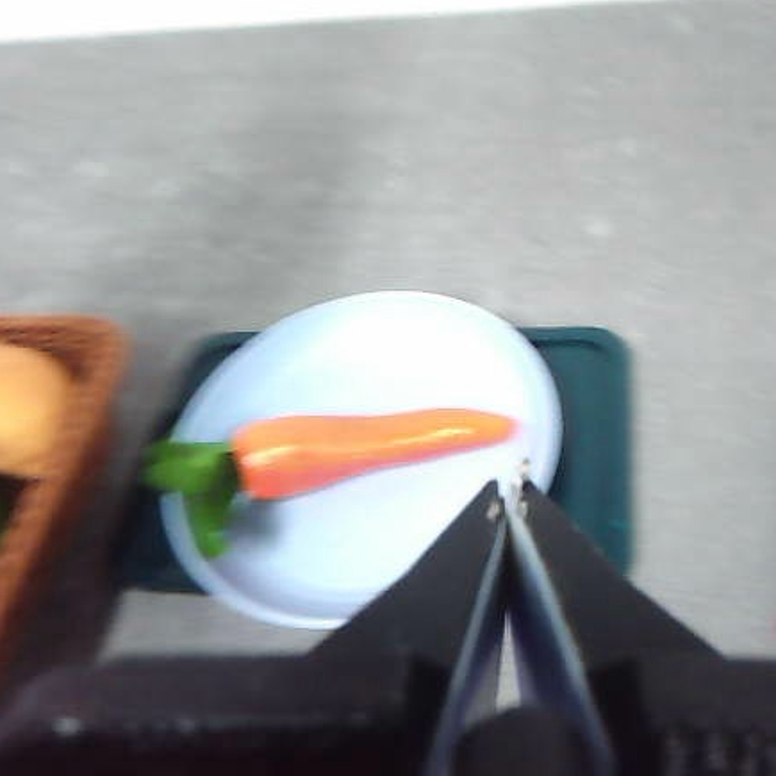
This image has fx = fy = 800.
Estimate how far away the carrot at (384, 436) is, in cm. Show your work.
Real size ~ 12.7 cm
Endpoints: (237, 466), (496, 414)
Size in the image = sqrt((496 - 237)**2 + (466 - 414)**2) = 264 px
Distance from the camera = focal length * real size / size in the image = 800 * 12.7 / 264 = 38.5 cm
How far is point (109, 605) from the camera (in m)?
0.392
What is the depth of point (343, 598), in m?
0.369
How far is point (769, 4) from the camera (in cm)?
63.4
